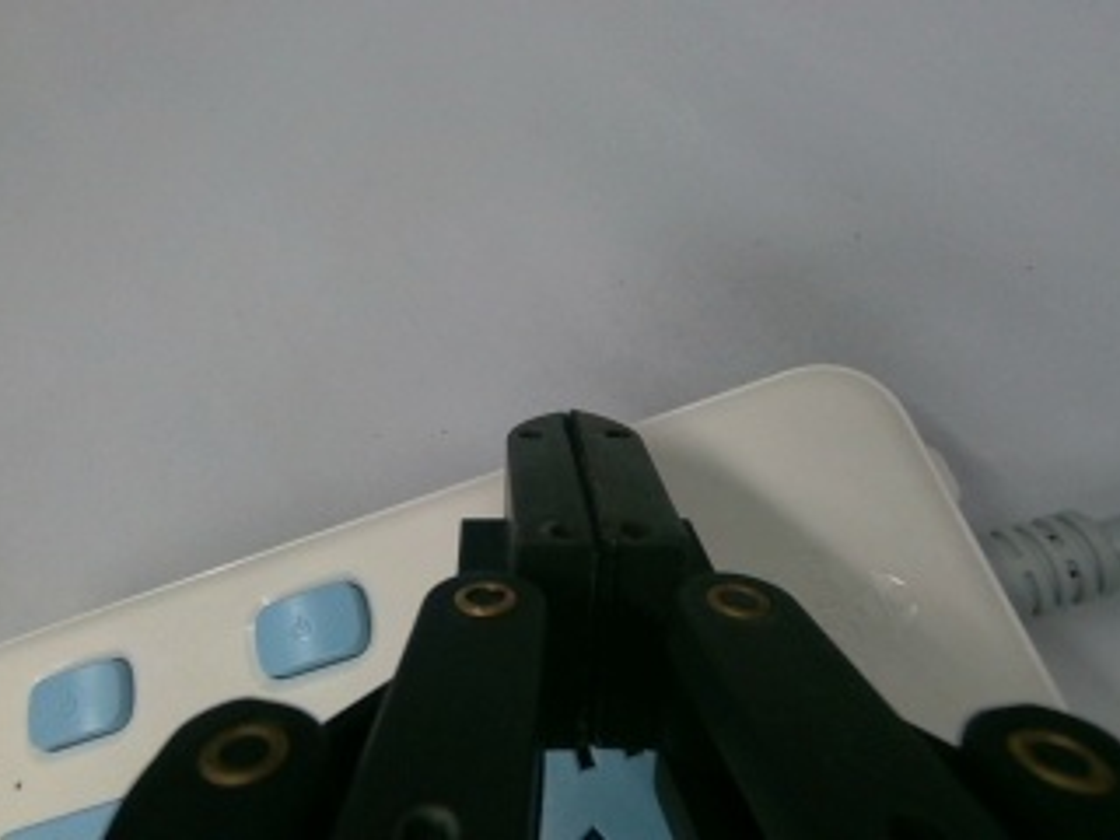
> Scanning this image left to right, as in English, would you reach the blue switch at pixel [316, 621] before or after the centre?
before
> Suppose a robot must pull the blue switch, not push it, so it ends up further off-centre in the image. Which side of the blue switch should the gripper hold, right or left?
left
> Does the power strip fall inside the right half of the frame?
yes
